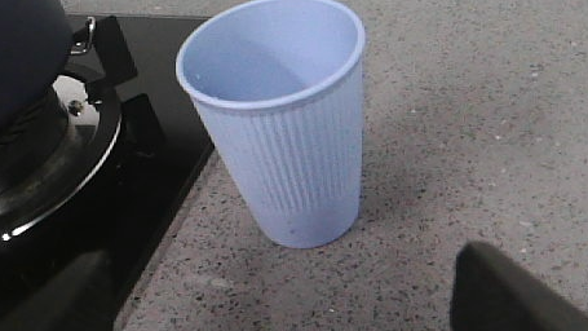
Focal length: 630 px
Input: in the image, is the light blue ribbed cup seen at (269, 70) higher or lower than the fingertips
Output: The light blue ribbed cup seen at (269, 70) is higher in the image.
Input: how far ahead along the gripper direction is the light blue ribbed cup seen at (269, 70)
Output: Estimated 21 cm.
